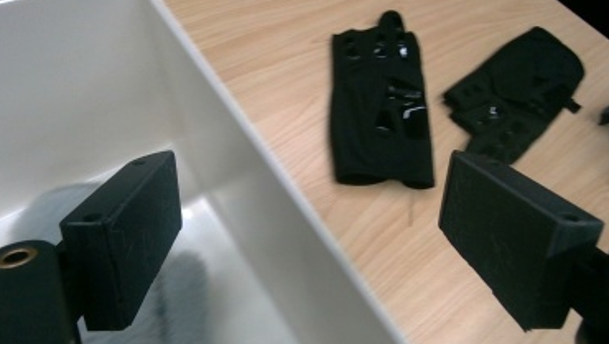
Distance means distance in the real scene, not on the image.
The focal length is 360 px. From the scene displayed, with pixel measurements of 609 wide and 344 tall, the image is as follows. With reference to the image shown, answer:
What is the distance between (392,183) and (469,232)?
227 mm

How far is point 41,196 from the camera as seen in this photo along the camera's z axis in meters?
0.241

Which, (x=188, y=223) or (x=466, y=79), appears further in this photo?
(x=466, y=79)

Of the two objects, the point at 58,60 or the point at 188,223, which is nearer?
the point at 58,60

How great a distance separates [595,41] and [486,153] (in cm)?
31.7

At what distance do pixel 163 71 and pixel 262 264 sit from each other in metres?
0.134

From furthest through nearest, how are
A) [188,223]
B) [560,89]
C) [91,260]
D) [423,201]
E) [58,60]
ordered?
1. [560,89]
2. [423,201]
3. [188,223]
4. [58,60]
5. [91,260]

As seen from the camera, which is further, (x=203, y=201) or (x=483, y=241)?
(x=203, y=201)

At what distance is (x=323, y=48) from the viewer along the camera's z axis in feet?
1.267

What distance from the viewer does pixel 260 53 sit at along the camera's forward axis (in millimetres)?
365

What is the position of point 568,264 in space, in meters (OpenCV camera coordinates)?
(0.051, 0.018, 0.071)

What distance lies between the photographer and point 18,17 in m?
0.154

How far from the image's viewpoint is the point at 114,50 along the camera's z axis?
0.191 m

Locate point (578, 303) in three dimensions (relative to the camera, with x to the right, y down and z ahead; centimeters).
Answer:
(5.3, 2.5, 7.1)

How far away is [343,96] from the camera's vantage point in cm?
33.8

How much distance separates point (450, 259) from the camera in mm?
295

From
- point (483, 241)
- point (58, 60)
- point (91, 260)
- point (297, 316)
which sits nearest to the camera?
point (91, 260)

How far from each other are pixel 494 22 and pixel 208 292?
1.587ft

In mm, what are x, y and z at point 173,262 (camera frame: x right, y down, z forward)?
(-91, 63, 242)

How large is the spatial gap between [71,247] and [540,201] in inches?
3.73

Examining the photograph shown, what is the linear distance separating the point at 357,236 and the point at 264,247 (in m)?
0.108

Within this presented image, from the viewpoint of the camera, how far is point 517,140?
35.7cm

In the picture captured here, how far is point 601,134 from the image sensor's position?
0.414 metres
